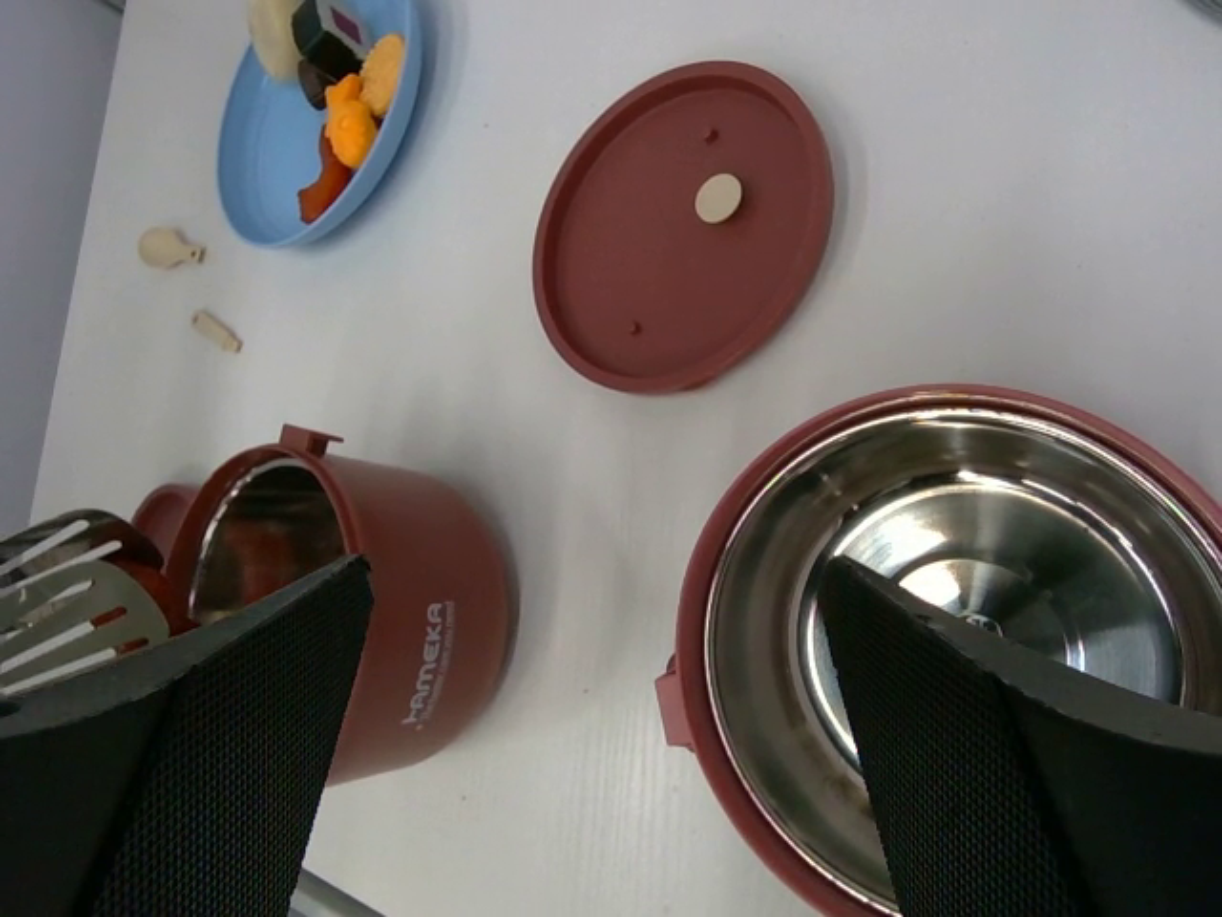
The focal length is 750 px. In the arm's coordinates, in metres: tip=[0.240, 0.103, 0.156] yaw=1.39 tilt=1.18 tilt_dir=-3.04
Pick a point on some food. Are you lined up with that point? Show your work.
Food: at (384, 65)
Where the gripper would land if lowered straight down: (808, 593)
Error right in the picture ≈ -0.237 m
Error up in the picture ≈ 0.317 m
Picture right, in the arm's axes = (cos(yaw), sin(yaw)) = (cos(1.39), sin(1.39)) = (0.180, 0.984)
Picture up, in the arm's axes = (-sin(yaw), cos(yaw)) = (-0.984, 0.180)
Move = error right × picture right + error up × picture up = -0.237 × (0.180, 0.984) + 0.317 × (-0.984, 0.180) = (-0.355, -0.176) m
Goal = tip + move = (0.240, 0.103) + (-0.355, -0.176) = (-0.115, -0.073) m
Distance to move = √((-0.355)² + (-0.176)²) = 0.396 m
Lined up (within 0.02 m)? 0.396 ≥ 0.02, so no
